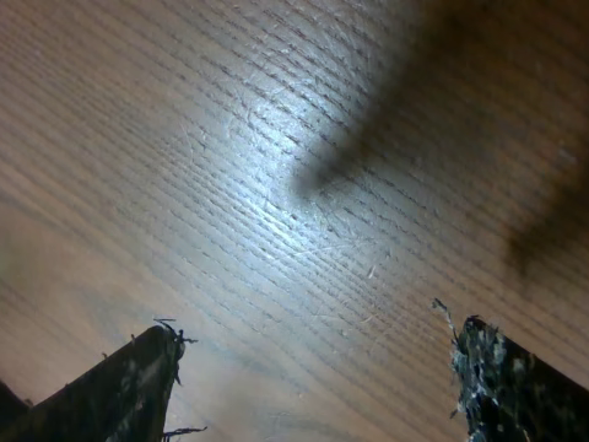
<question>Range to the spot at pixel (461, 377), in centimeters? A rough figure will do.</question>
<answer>10 centimeters.</answer>
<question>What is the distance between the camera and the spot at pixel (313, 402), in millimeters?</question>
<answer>166 millimeters.</answer>
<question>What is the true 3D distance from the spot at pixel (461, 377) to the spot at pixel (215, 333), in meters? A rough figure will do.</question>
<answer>0.10 meters.</answer>
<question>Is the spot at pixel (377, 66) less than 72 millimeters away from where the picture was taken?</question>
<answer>No.</answer>
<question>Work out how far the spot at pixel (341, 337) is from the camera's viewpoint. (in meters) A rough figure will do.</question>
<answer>0.14 meters.</answer>
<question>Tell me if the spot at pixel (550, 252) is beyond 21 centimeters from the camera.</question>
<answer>No.</answer>
